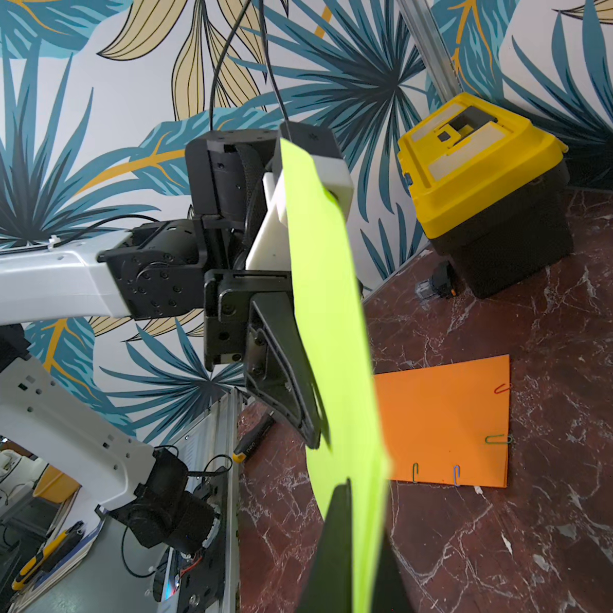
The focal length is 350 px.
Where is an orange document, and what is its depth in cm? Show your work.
Location: (442, 406)
Opposite edges: (441, 366), (456, 484)
Apparent span = √((456 − 441)² + (484 − 366)²) = 119 px
Real span ≈ 14.4 cm
Distance from the camera = focal length × real span ÷ apparent span = 350 × 14.4 ÷ 119 = 42.4 cm
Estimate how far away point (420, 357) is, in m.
0.513
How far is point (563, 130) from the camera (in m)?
0.541
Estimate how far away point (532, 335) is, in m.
0.425
